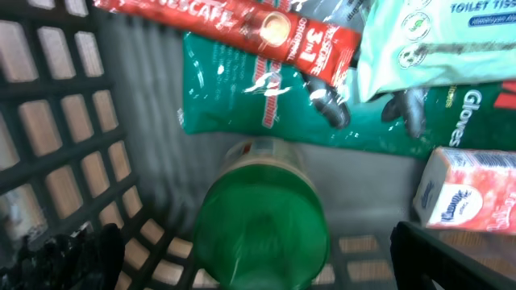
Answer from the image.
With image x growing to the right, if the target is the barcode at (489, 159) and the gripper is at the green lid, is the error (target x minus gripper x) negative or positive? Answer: positive
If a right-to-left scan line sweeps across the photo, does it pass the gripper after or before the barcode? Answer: after
